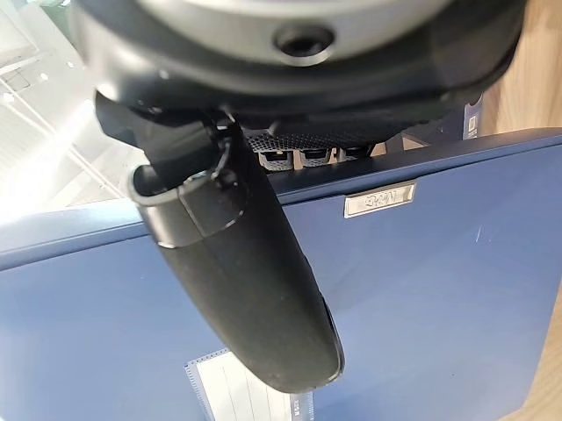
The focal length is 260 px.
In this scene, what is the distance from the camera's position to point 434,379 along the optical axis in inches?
7.25

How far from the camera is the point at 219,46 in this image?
42mm

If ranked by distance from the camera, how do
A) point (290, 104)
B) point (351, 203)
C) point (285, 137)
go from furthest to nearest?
1. point (351, 203)
2. point (285, 137)
3. point (290, 104)

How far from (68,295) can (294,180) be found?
0.098 meters

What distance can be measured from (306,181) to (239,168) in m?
0.056

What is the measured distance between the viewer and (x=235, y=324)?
0.073 metres

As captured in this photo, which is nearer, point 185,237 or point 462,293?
point 185,237

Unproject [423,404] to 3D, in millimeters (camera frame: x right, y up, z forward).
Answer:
(105, -136, 195)

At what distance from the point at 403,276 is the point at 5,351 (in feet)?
0.564

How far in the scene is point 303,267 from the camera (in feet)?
0.254

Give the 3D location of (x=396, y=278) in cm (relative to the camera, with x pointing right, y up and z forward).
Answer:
(6.0, -3.0, 13.7)

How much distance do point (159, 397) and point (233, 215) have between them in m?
0.120

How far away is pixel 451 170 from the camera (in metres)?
0.122

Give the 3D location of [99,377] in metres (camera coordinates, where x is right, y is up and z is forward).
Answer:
(-0.078, -0.068, 0.115)

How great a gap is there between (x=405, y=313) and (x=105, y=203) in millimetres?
160

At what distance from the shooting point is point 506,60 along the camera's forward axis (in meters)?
0.053

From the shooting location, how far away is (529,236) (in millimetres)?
147

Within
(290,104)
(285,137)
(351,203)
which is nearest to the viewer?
(290,104)

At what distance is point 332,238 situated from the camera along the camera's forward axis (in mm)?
118

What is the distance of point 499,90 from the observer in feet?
1.253

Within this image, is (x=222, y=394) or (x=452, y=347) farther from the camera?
(x=452, y=347)

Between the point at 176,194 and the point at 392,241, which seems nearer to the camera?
the point at 176,194

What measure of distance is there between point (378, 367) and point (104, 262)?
0.533ft
